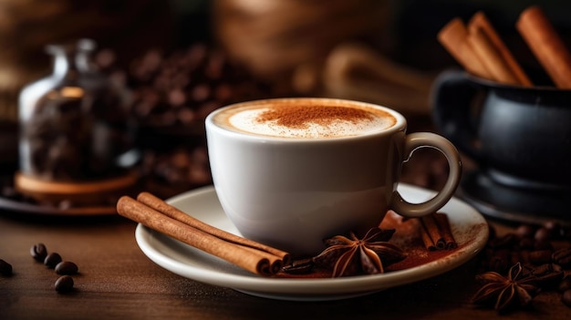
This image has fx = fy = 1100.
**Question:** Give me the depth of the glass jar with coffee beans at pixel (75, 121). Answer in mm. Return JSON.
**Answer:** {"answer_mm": 697}

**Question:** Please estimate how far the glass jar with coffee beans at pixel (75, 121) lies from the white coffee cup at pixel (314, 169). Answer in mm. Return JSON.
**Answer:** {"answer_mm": 251}

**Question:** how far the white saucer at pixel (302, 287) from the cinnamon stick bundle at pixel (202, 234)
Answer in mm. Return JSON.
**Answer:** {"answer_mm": 70}

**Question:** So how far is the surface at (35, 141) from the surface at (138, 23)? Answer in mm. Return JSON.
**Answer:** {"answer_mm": 210}

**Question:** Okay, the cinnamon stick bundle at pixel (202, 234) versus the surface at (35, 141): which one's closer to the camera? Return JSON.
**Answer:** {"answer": "cinnamon stick bundle at pixel (202, 234)"}

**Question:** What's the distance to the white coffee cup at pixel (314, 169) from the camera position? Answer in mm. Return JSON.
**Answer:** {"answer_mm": 494}

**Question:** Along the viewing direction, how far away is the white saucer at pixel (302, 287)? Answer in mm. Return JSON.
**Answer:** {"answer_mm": 464}

